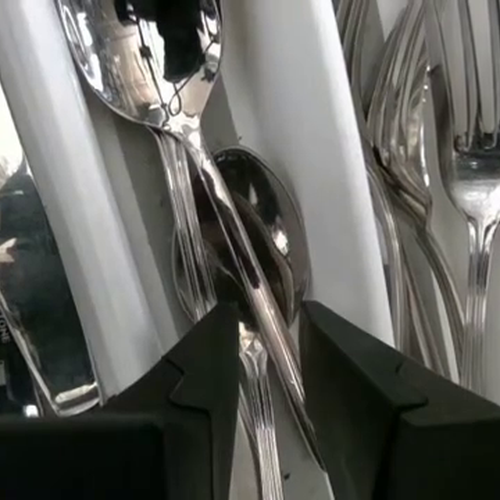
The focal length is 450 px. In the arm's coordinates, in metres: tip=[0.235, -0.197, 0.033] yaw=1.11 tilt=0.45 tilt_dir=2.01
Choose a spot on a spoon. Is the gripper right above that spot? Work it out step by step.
Spoon: at (142, 57)
Where the gripper would land: (252, 317)
Error right in the picture ~ -0.030 m
Error up in the picture ~ 0.061 m
Picture right, in the arm's axes = (cos(yaw), sin(yaw)) = (cos(1.11), sin(1.11)) = (0.445, 0.896)
Picture up, in the arm's axes = (-sin(yaw), cos(yaw)) = (-0.896, 0.445)
Move = error right * picture right + error up * picture up = -0.030 * (0.445, 0.896) + 0.061 * (-0.896, 0.445) = (-0.068, 0.000) m
Target = tip + move = (0.235, -0.197) + (-0.068, 0.000) = (0.167, -0.197) m
Distance to move = sqrt((-0.068)**2 + 0.000**2) = 0.068 m
Lined up (within 0.02 m)? 0.068 >= 0.02, so no
